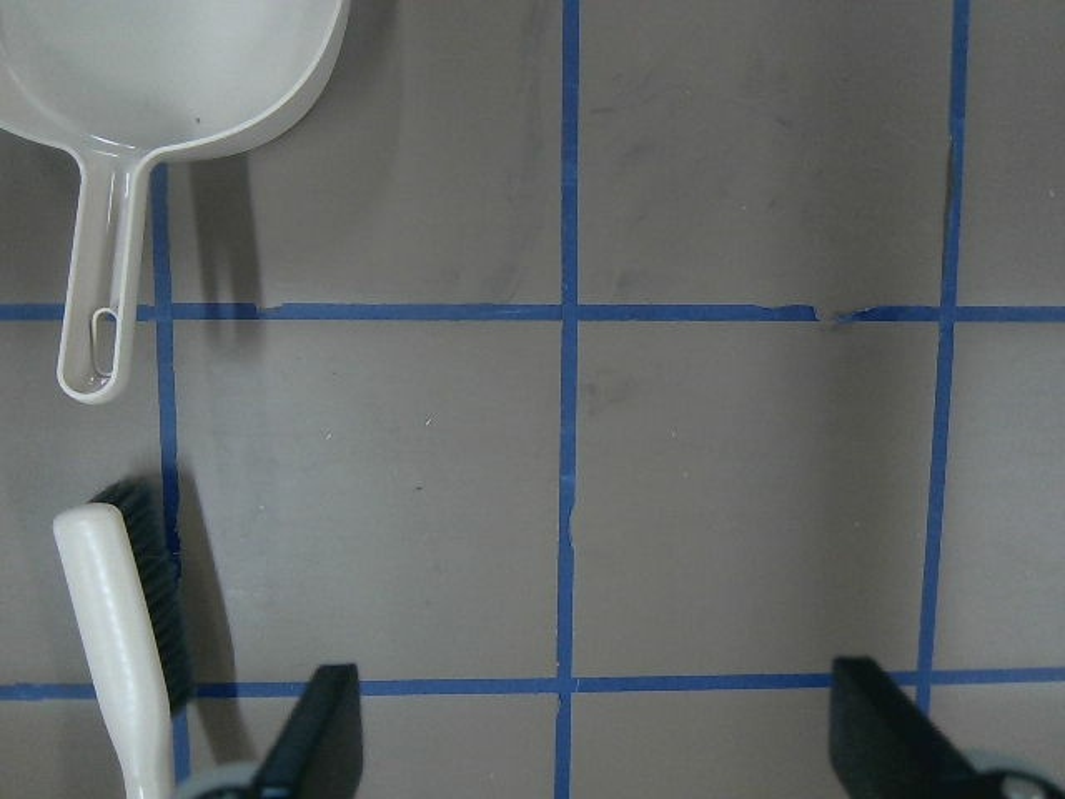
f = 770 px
Of the two upright gridlines in a rule-of-thirds overlay, which one, right or left, is closer to the dustpan handle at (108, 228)?

Left.

Is a small leftward camera yaw a good way to centre the dustpan handle?

Yes.

